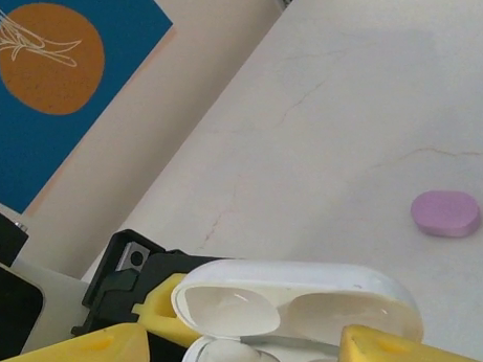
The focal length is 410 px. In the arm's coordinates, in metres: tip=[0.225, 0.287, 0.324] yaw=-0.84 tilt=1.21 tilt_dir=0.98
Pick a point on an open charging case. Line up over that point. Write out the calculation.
Open charging case: pixel (298, 301)
Spot straight below the gripper: (258, 351)
Error right in the picture ~ 0.014 m
Error up in the picture ~ 0.007 m
Picture right, in the arm's axes = (cos(yaw), sin(yaw)) = (cos(-0.84), sin(-0.84)) = (0.667, -0.745)
Picture up, in the arm's axes = (-sin(yaw), cos(yaw)) = (0.745, 0.667)
Move = error right * picture right + error up * picture up = 0.014 * (0.667, -0.745) + 0.007 * (0.745, 0.667) = (0.015, -0.006) m
Target = tip + move = (0.225, 0.287) + (0.015, -0.006) = (0.240, 0.281) m
Distance to move = sqrt(0.015**2 + (-0.006)**2) = 0.016 m
Lined up before moving (within 0.02 m)? 0.016 < 0.02, so yes
